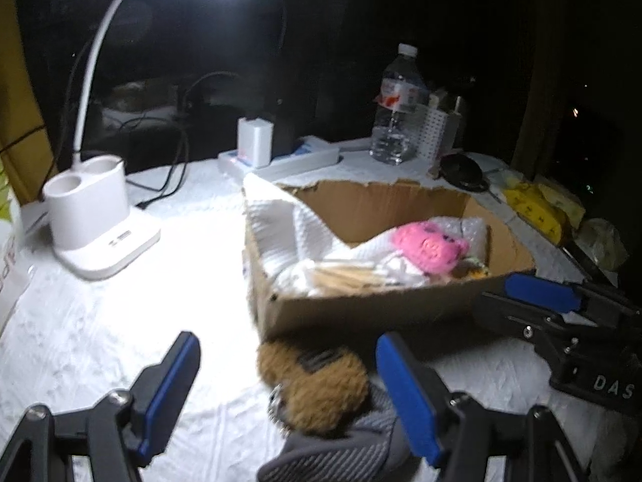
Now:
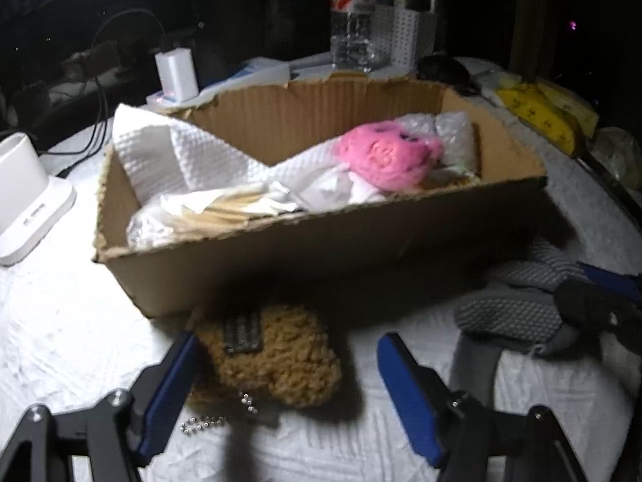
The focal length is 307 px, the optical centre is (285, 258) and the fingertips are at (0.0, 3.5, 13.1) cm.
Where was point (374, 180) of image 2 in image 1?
[422, 266]
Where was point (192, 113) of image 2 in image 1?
[297, 192]
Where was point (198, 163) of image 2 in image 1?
[309, 236]
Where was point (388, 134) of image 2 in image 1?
[435, 234]
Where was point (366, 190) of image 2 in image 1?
[415, 272]
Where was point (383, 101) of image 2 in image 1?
[426, 204]
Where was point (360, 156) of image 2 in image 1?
[414, 248]
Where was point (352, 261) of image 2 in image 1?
[408, 318]
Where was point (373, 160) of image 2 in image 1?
[424, 252]
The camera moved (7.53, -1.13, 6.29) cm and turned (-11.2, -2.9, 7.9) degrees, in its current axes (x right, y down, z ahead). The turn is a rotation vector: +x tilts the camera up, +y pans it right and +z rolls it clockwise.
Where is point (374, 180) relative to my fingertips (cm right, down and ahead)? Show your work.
In image 1: (422, 266)
Lens distortion: too large to triangulate
Estimated depth ~ 17.7 cm
Right of the camera ~ 5.4 cm
Down from the camera ~ -4.8 cm
Offset = (right, down, depth) - fingertips = (5.4, -4.8, 17.7) - (0.0, 3.5, 13.1) = (5.4, -8.3, 4.6) cm
Between the fingers? no
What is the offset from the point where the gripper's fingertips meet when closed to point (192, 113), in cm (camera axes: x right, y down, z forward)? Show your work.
In image 1: (297, 192)
Lens distortion: too large to triangulate
Estimated depth ~ 18.7 cm
Right of the camera ~ -6.4 cm
Down from the camera ~ -9.9 cm
Offset = (right, down, depth) - fingertips = (-6.4, -9.9, 18.7) - (0.0, 3.5, 13.1) = (-6.4, -13.4, 5.6) cm
Between the fingers? no
